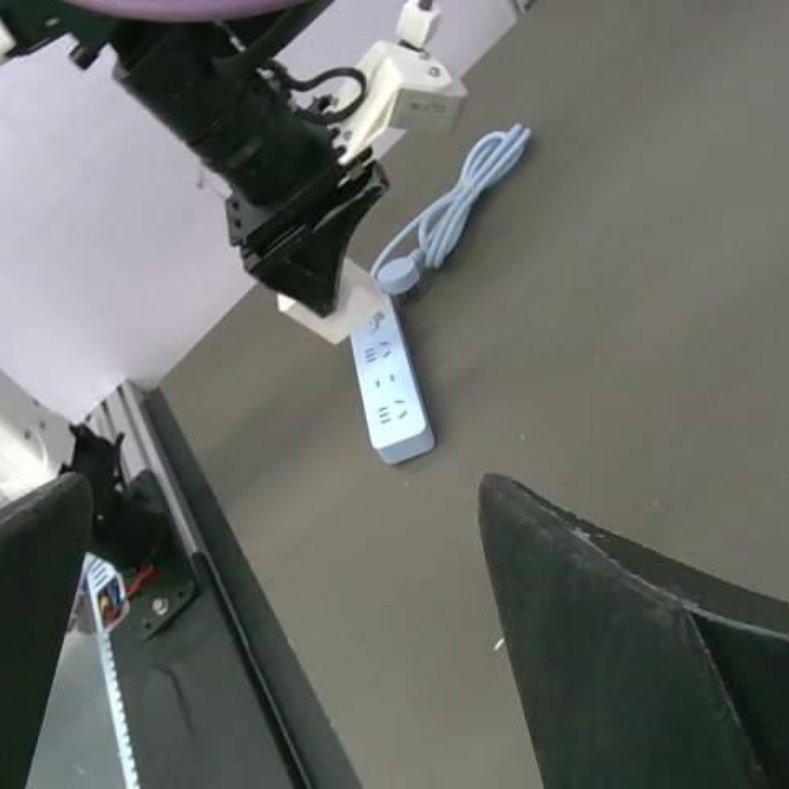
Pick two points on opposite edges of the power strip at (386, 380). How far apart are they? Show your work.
True size ≈ 4.4 cm
Endpoints: (360, 389), (412, 373)
Apparent size = sqrt((412 - 360)^2 + (389 - 373)^2) = 54 px
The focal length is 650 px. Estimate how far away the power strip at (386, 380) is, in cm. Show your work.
Distance from the camera = focal length * true size / apparent size = 650 * 4.4 / 54 = 53.0 cm
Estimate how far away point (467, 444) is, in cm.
47.4
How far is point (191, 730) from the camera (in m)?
0.471
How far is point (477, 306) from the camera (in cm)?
54.7
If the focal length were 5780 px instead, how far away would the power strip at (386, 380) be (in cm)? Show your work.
Distance from the camera = focal length * true size / apparent size = 5780 * 4.4 / 54 = 471.0 cm
